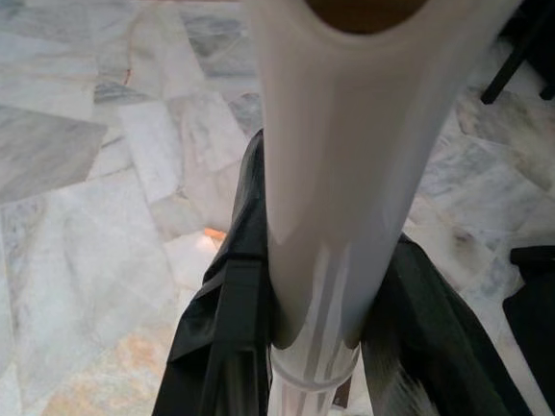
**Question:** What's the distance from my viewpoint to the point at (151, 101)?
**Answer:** 1.100 m.

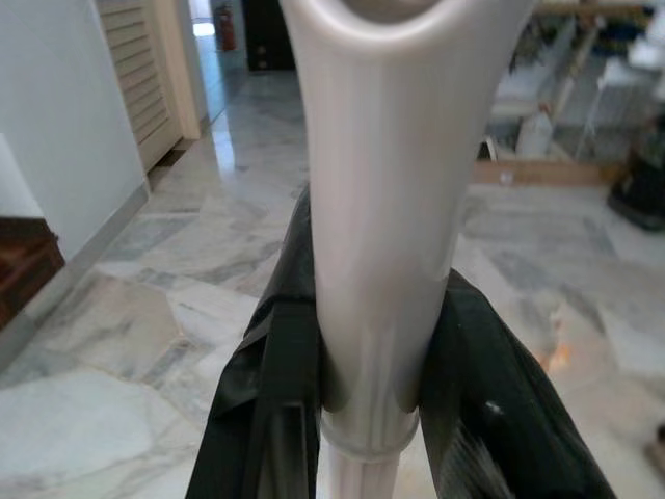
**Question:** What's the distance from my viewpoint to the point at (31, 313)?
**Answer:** 1.086 m.

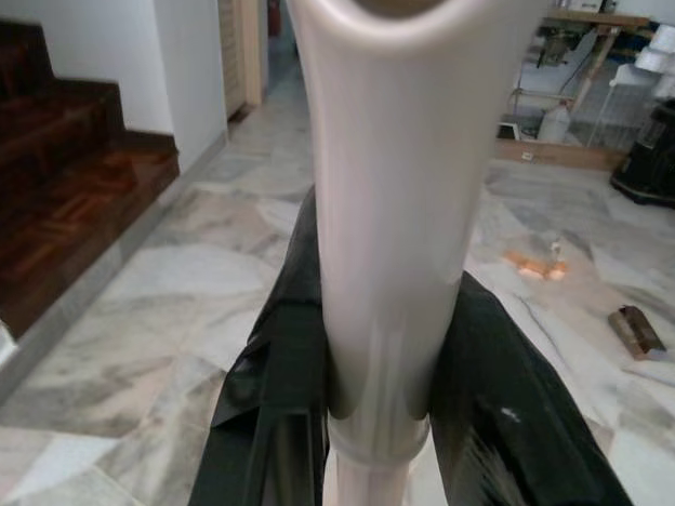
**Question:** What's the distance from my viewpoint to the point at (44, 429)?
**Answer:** 0.887 m.

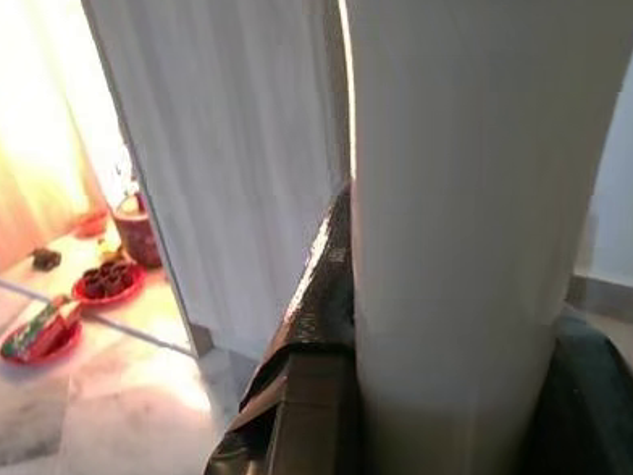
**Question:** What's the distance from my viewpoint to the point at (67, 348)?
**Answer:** 1.374 m.

